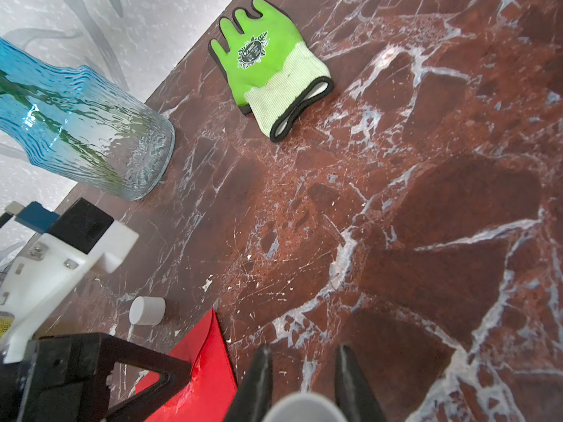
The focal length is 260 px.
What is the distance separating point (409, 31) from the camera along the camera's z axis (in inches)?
7.86

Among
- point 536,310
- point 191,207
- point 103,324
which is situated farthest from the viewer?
point 103,324

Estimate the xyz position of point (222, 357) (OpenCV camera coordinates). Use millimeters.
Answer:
(-44, 104, 204)

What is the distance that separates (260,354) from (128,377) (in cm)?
25.7

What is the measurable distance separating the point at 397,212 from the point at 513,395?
9.6cm

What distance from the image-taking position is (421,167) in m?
0.161

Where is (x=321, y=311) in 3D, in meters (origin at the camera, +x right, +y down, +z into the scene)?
(0.027, 0.062, 0.172)

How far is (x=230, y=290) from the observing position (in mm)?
225

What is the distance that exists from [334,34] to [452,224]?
0.679 feet

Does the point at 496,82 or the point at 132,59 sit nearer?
the point at 496,82

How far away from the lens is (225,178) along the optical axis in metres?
0.282

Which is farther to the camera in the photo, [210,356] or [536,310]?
[210,356]

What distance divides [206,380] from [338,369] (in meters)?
0.162

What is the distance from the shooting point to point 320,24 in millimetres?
268

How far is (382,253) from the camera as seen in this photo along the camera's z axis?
0.159 m

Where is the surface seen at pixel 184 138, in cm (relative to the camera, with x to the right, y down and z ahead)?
(-13.1, -9.3, 36.6)

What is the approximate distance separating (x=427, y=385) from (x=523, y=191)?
0.105m

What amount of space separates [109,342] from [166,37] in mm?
478

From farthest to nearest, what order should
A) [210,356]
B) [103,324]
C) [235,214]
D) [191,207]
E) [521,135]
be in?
[103,324] > [191,207] > [235,214] > [210,356] > [521,135]

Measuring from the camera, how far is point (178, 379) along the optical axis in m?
0.209

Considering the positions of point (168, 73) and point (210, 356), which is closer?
point (210, 356)

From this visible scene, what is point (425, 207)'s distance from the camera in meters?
0.152

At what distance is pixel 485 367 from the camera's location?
0.377ft
